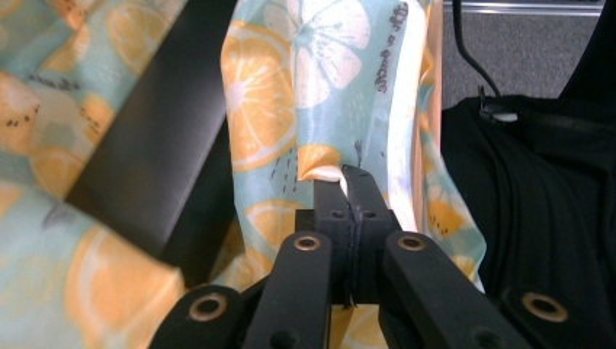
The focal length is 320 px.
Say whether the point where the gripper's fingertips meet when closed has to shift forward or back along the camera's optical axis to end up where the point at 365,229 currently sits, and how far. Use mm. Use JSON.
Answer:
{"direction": "back", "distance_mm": 33}

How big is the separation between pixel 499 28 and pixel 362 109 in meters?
1.184

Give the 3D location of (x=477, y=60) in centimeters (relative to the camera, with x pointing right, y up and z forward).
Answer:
(53.4, 36.2, 99.1)

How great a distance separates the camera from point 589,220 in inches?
8.34

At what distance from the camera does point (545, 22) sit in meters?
1.011

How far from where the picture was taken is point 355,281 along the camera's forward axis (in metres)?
0.082

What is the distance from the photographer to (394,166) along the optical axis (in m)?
0.106

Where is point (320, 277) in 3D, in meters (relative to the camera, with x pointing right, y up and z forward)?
(0.002, -0.020, 0.062)

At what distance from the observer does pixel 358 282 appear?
82 millimetres

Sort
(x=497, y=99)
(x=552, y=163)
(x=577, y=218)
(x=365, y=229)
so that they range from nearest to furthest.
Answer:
1. (x=365, y=229)
2. (x=577, y=218)
3. (x=552, y=163)
4. (x=497, y=99)

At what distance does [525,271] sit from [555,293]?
1.9cm

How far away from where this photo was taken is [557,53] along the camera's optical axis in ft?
3.167

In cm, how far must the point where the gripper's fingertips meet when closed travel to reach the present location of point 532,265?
17.1

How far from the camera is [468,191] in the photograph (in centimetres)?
22.7

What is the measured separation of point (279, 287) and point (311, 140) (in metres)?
0.059

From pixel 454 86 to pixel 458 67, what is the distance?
0.072 m

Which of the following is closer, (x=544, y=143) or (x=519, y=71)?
(x=544, y=143)

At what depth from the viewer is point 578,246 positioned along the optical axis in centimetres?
20.3

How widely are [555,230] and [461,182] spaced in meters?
0.066

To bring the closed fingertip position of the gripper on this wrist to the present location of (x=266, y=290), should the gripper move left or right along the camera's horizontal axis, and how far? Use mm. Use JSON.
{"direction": "left", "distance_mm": 17}

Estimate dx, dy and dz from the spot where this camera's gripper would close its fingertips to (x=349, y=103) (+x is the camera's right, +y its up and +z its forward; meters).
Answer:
(0.005, 0.033, 0.001)

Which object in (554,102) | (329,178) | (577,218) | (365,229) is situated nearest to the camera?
(365,229)

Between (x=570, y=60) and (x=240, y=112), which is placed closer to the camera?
(x=240, y=112)

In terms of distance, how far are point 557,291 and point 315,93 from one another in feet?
0.658

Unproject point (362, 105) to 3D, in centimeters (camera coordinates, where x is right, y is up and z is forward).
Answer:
(2.0, 2.5, 11.5)

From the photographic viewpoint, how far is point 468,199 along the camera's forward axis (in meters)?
0.224

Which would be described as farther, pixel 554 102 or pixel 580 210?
pixel 554 102
